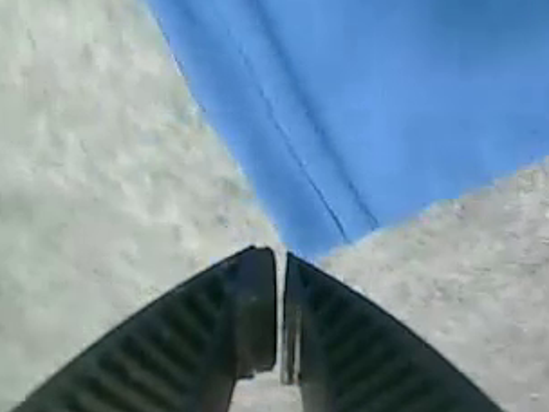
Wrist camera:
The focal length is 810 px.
Looking through the camera, point (x=13, y=26) is about 18.9 cm away.
The depth at point (x=210, y=196) is 21.3 cm.
Comparing point (x=44, y=257) and point (x=479, y=17), the more distant object is point (x=44, y=257).
The range from the camera to point (x=116, y=24) is 18.7 cm.
Point (x=291, y=51) sits 18.7 cm from the camera.
